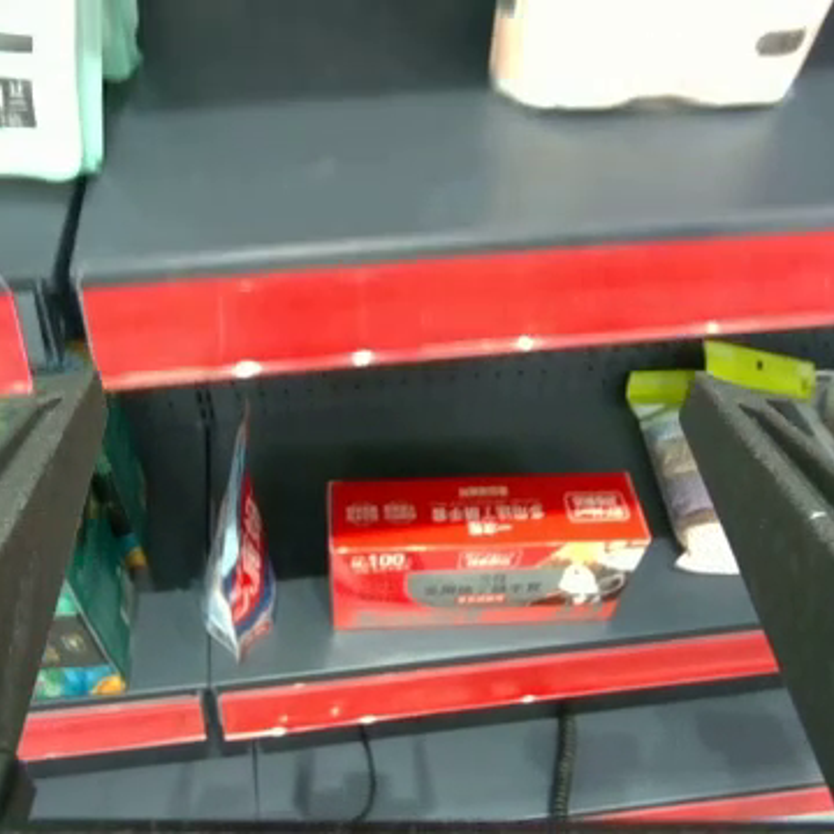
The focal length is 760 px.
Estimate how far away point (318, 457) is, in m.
0.763
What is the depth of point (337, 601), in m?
0.607
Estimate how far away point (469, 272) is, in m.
0.303
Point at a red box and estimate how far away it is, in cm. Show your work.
Location: (483, 554)
Opposite edges: (327, 555), (647, 545)
Size in the image = √((647 - 327)² + (555 - 545)²) = 320 px
Actual size ≈ 24.0 cm
Distance = focal length × actual size / size in the image = 760 × 24.0 / 320 = 57.0 cm
